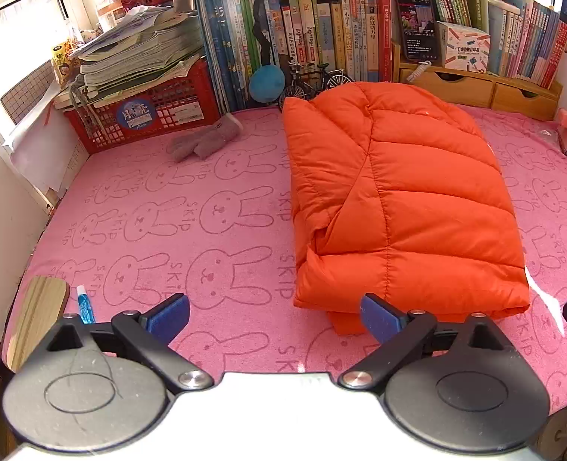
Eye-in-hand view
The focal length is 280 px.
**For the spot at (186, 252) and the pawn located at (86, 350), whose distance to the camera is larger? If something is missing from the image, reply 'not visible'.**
not visible

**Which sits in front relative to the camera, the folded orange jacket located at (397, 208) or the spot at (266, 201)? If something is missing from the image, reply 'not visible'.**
The folded orange jacket located at (397, 208) is nearer the lens.

